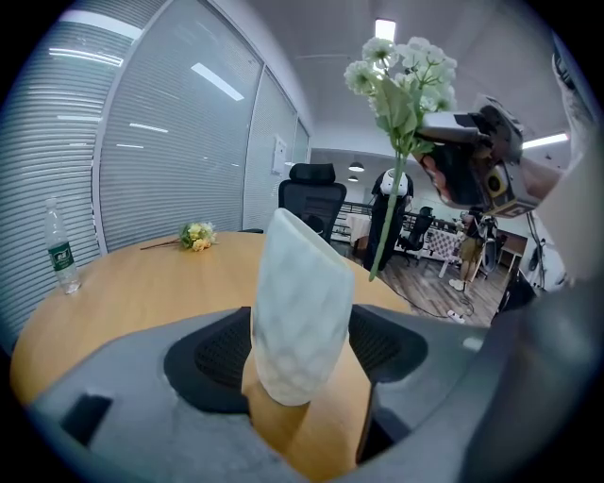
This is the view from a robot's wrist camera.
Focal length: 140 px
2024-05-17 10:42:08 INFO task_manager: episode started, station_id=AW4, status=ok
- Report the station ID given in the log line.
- AW4
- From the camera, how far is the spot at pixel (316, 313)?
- Its depth is about 0.070 metres.
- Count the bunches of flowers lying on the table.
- One
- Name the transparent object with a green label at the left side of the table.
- A plastic bottle
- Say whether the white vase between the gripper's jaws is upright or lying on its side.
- The white vase is upright.
